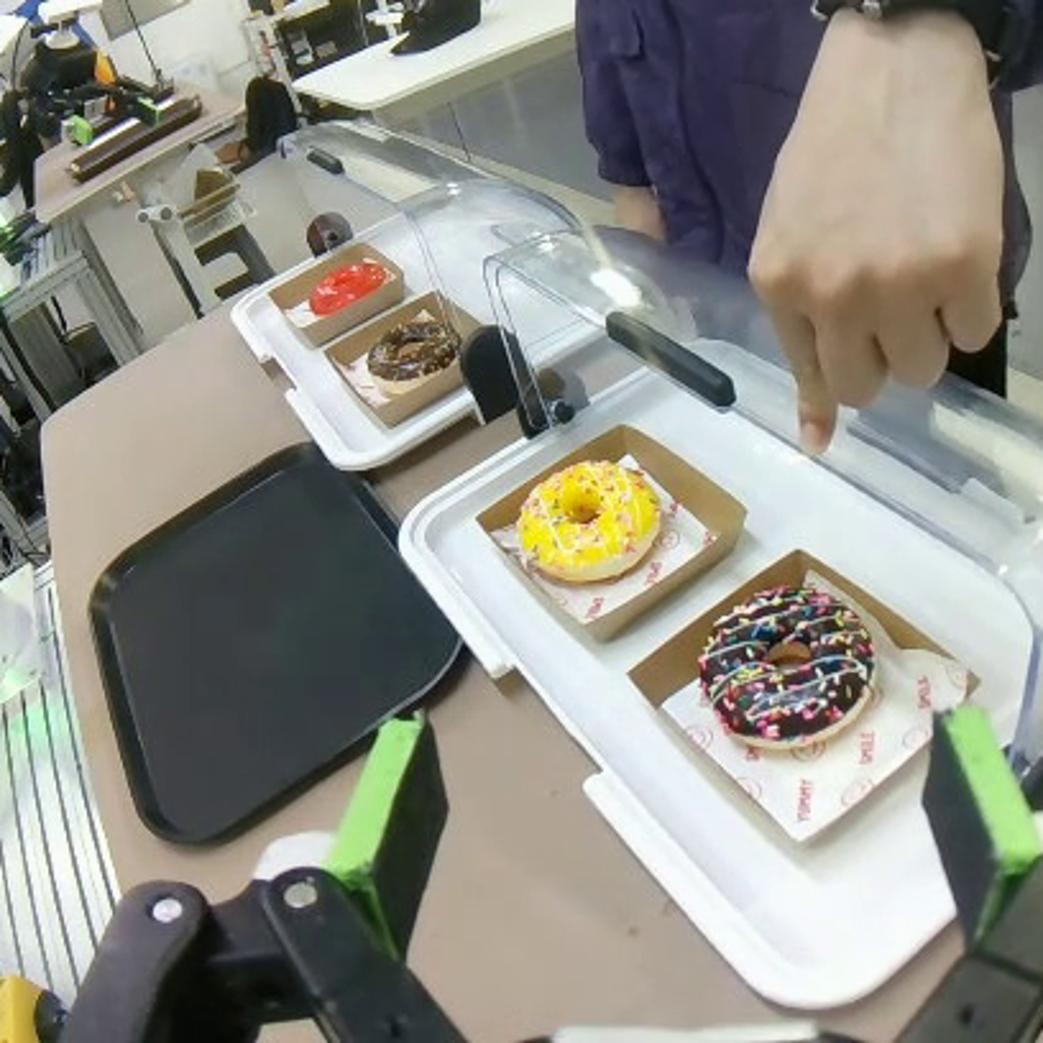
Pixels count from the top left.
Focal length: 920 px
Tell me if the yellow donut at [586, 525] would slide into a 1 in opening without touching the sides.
nope
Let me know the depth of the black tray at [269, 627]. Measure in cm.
roughly 62.7 cm
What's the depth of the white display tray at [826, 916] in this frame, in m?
roughly 0.389 m
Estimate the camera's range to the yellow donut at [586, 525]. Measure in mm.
roughly 583 mm
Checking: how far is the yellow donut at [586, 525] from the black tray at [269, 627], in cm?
roughly 25.5 cm
